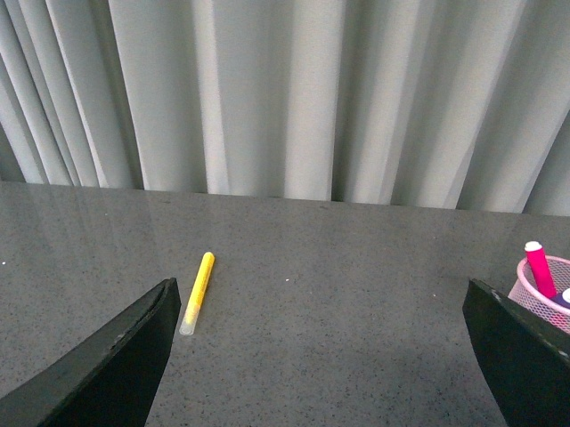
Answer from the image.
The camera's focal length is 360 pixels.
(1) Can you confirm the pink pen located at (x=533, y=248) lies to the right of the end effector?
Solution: Yep.
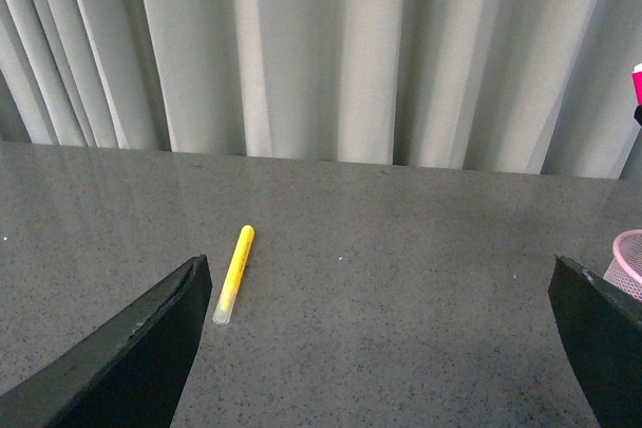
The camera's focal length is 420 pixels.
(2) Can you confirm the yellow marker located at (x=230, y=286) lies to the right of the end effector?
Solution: Nope.
